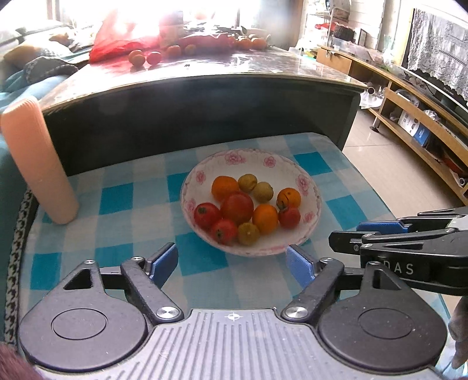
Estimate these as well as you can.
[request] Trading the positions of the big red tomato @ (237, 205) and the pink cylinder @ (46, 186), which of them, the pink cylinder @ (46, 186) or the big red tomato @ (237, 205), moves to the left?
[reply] the big red tomato
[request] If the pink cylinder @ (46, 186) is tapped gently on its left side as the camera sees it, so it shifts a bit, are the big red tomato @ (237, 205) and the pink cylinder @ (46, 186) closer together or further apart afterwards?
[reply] closer together
